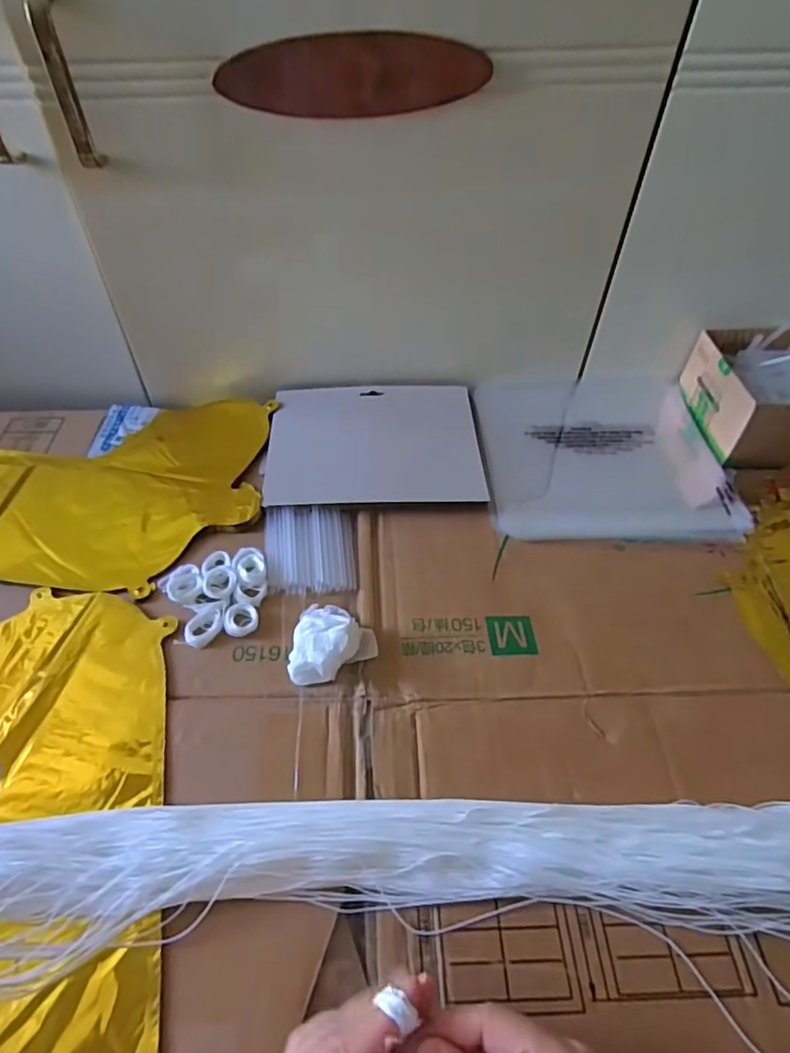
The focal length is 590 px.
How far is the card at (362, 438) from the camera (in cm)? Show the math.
Endpoints: (267, 446), (478, 444)
Physical span ~ 19.3 cm
Span in the image = sqrt((478 - 267)**2 + (446 - 444)**2) = 211 px
Depth = focal length * physical span / span in the image = 590 * 19.3 / 211 = 54.0 cm
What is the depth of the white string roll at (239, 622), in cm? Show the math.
Endpoints: (241, 601), (241, 638)
Physical span ~ 2.7 cm
Span in the image = 638 - 601 = 37 px
Depth = focal length * physical span / span in the image = 590 * 2.7 / 37 = 43.1 cm
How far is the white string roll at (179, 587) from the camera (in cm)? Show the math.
Endpoints: (158, 584), (201, 584)
Physical span ~ 3.3 cm
Span in the image = 201 - 158 = 43 px
Depth = focal length * physical span / span in the image = 590 * 3.3 / 43 = 45.3 cm
